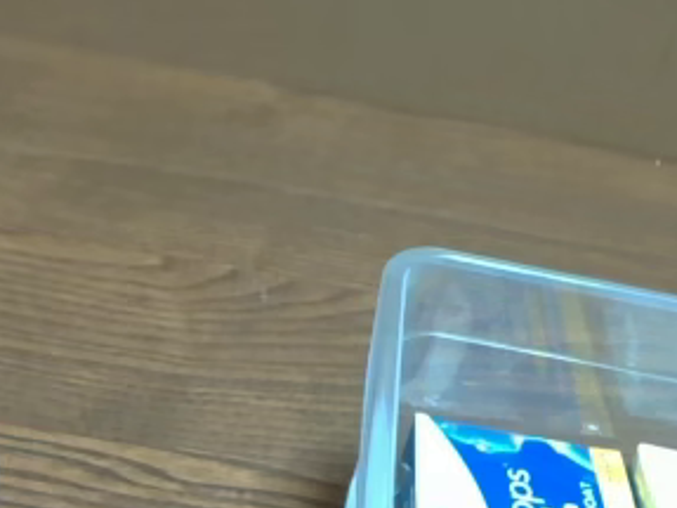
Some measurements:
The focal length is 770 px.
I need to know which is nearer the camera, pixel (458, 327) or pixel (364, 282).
Pixel (458, 327)
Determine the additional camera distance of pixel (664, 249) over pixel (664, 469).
Approximately 216 millimeters
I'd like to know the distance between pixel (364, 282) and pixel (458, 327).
Approximately 142 millimeters
